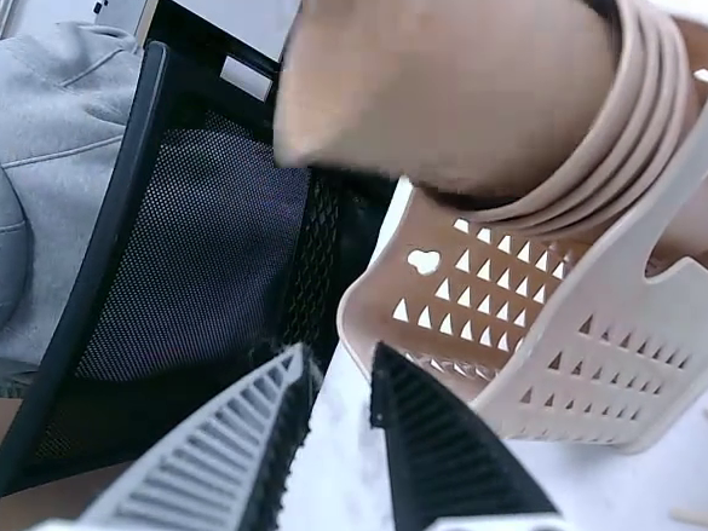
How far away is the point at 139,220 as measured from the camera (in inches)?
18.27

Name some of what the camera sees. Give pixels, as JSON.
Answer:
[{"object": "black mesh chair", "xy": [196, 278]}]

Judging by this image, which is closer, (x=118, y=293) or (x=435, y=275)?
(x=435, y=275)

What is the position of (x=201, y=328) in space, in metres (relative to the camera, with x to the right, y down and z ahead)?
(-0.167, 0.069, 0.595)

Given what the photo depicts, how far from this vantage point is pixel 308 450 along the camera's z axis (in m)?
0.455

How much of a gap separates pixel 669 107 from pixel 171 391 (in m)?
0.573

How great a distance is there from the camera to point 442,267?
9.49 inches

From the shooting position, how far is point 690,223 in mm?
187

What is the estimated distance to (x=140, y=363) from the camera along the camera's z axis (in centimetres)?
54.1

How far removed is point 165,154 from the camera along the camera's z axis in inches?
18.28

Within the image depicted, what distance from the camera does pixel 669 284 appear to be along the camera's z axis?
201 mm

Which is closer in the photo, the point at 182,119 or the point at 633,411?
the point at 633,411

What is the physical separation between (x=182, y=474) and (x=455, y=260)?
0.570ft

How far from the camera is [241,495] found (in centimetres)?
8.6

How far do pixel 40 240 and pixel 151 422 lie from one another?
0.234m

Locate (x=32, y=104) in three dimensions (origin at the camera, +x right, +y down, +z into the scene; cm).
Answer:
(-34.9, -17.4, 58.7)

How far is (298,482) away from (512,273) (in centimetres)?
28.7

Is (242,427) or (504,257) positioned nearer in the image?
(242,427)
